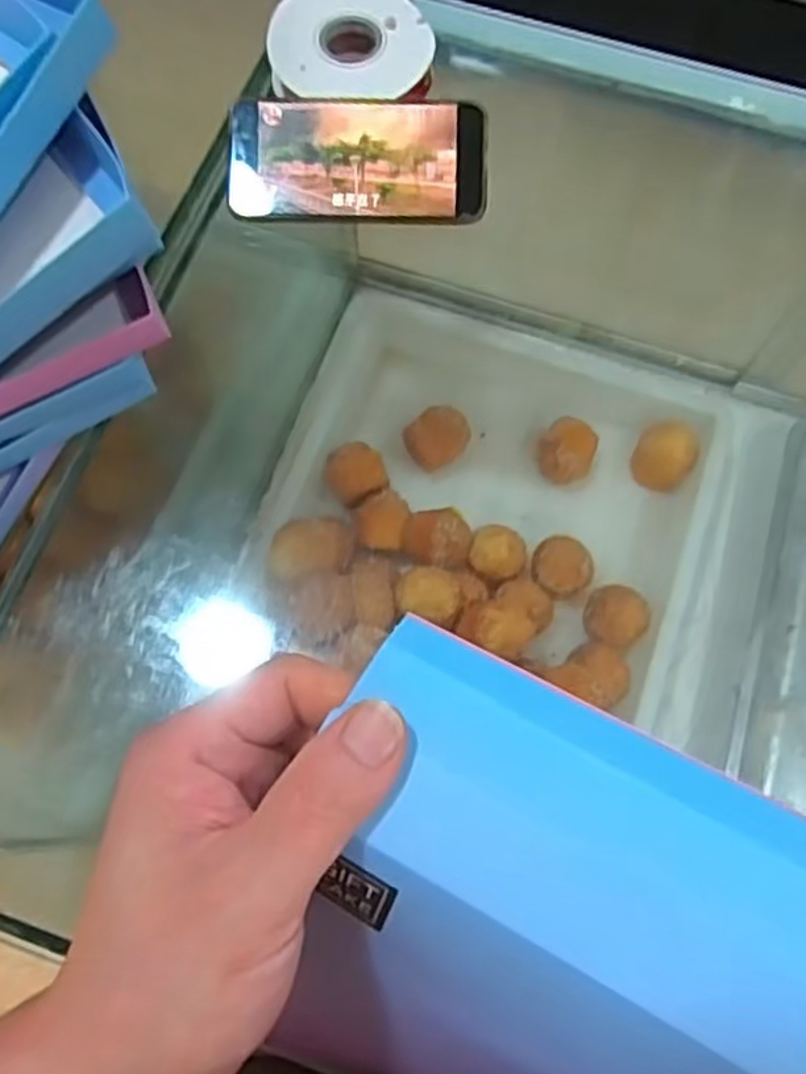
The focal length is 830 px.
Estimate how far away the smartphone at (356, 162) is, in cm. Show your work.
Opposite edges: (228, 161), (486, 162)
True size parallel to the image plane ~ 16.3 cm
Apparent size = sqrt((486 - 228)**2 + (162 - 161)**2) = 258 px
Depth = focal length * true size / apparent size = 830 * 16.3 / 258 = 52.4 cm
